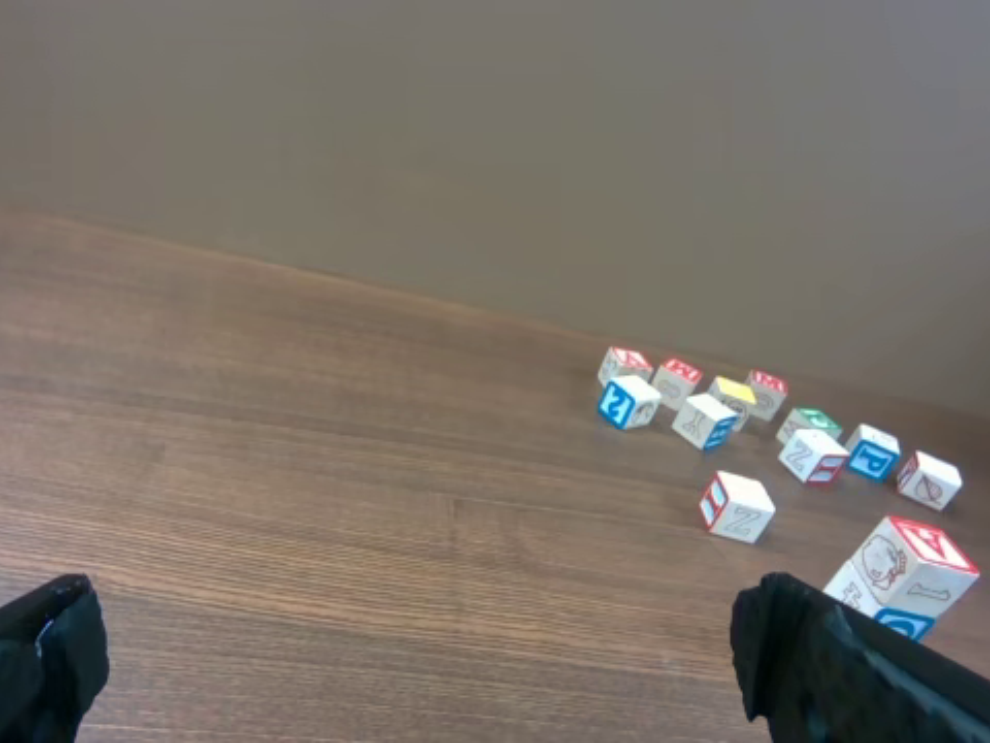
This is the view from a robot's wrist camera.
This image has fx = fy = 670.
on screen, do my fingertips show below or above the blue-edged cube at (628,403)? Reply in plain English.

In the 2D image, the fingertips are below the blue-edged cube at (628,403).

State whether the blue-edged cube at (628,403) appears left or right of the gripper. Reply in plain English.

From the hand's current position, the blue-edged cube at (628,403) is to the right.

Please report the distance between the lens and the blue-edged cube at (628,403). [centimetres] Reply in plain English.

The depth of the blue-edged cube at (628,403) is 50.2 cm.

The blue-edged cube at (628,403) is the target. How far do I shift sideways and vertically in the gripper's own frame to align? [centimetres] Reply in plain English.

To line the gripper up with the blue-edged cube at (628,403) in its own frame, it should move 14.7 cm to the right and 16.9 cm down.

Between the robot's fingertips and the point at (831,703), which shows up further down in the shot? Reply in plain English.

The point at (831,703) is further down in the shot.

